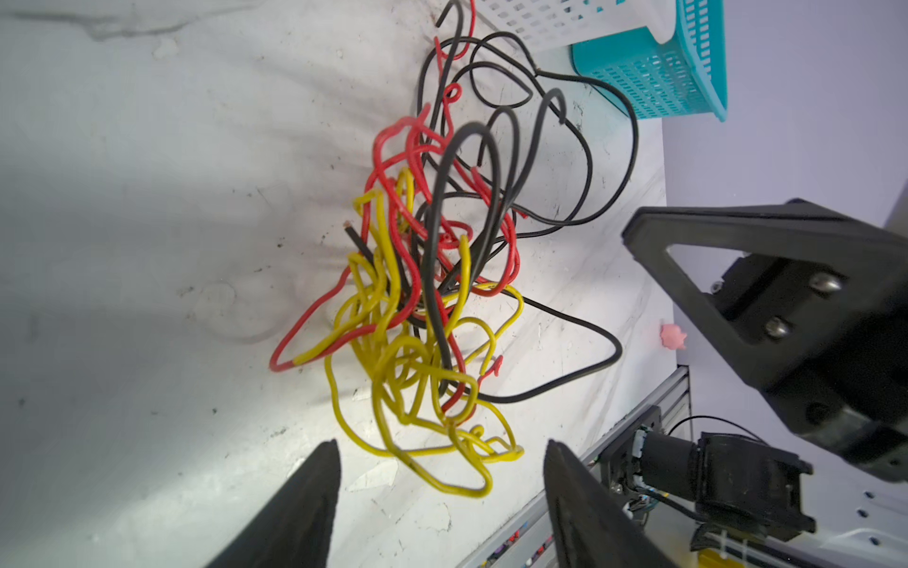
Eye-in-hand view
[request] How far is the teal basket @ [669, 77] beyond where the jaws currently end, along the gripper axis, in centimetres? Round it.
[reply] Roughly 32 cm.
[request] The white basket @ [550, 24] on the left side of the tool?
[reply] no
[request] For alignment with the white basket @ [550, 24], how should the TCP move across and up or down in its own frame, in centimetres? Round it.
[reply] You'd move 8 cm right and 14 cm up.
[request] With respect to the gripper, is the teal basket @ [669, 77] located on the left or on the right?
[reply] Pretty sure it's right.
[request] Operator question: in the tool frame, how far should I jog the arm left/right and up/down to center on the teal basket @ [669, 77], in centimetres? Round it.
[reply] Shift 24 cm right and 11 cm up.
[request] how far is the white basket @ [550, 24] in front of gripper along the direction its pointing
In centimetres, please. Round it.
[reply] Approximately 23 cm.
